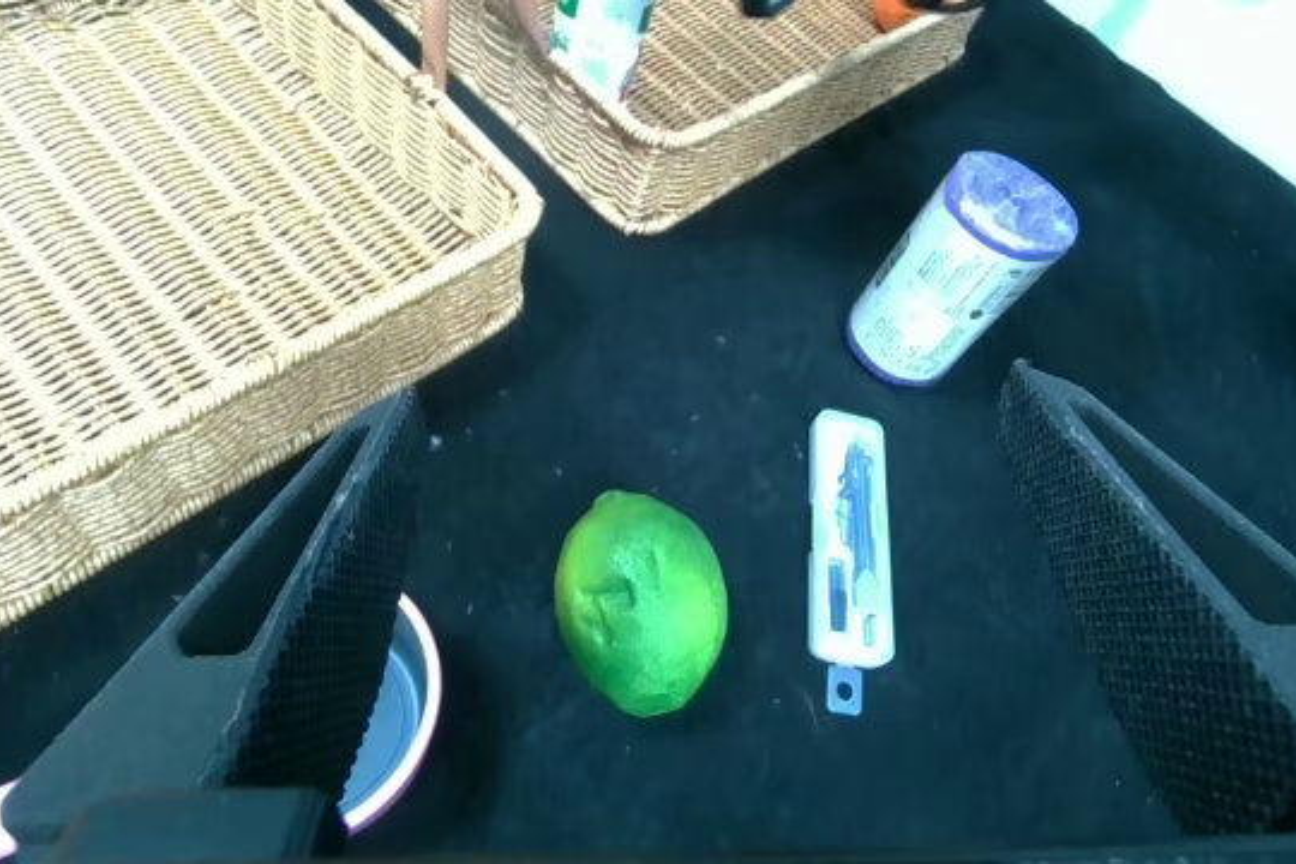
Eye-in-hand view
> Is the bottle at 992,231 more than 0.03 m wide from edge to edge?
Yes
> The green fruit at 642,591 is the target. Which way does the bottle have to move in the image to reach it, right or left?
left
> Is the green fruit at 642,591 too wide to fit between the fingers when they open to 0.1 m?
No
